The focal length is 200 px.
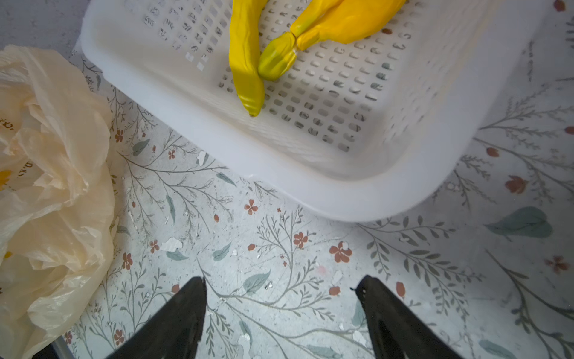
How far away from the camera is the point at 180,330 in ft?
0.251

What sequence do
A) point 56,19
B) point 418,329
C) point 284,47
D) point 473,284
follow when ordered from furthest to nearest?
point 56,19 > point 284,47 > point 473,284 > point 418,329

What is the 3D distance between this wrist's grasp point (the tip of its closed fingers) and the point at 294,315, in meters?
0.101

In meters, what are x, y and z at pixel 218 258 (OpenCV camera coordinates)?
(-0.068, 0.080, 0.206)

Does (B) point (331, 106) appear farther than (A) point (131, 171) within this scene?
No

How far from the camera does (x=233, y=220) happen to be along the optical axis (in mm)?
208

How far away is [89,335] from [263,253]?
0.256 m

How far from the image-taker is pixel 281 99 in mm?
212

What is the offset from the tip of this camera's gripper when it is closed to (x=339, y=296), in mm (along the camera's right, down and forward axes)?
(44, 42, 70)

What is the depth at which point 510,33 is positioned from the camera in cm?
6.8

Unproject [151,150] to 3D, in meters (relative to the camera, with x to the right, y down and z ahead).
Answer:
(-0.175, -0.031, 0.263)

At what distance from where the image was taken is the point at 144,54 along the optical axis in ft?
0.588

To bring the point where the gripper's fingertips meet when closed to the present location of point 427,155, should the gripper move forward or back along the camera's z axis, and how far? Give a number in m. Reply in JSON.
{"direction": "back", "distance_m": 0.025}

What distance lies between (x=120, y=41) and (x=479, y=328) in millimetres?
333

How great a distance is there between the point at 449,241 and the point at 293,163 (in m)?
0.142

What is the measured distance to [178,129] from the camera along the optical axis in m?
0.111

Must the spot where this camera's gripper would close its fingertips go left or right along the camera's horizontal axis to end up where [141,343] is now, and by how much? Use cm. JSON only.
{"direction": "left", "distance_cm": 4.3}

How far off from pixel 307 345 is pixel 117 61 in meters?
0.245

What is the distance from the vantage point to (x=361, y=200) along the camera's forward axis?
0.075 meters

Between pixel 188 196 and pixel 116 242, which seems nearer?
pixel 188 196

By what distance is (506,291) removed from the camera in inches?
5.26

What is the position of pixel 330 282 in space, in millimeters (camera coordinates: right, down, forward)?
(38, 84, 169)

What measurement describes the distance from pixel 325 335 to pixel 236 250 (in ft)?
0.342

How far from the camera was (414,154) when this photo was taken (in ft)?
0.236

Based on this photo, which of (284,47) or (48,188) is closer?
(284,47)

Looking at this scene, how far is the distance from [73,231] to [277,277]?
0.238 meters

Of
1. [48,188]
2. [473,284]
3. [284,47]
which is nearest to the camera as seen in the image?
[473,284]
